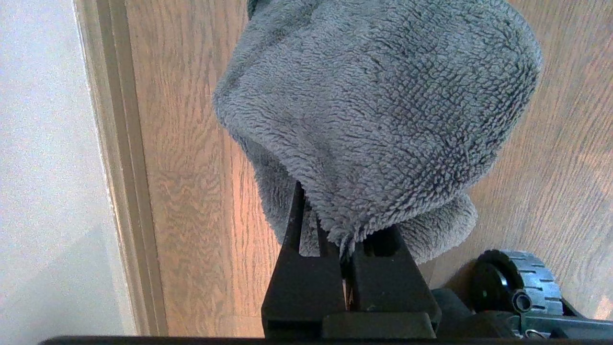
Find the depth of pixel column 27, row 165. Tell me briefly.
Along the camera's viewing axis, pixel column 27, row 165 is 33.4 centimeters out.

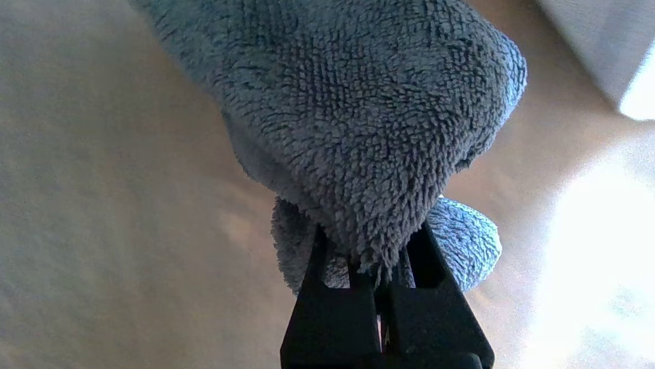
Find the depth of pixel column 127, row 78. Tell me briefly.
Along the camera's viewing axis, pixel column 127, row 78 is 19.4 centimeters out.

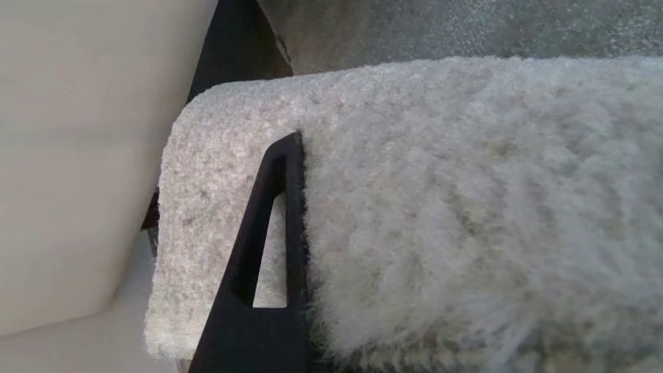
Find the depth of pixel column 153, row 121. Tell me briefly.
Along the camera's viewing axis, pixel column 153, row 121 is 28.0 centimeters out.

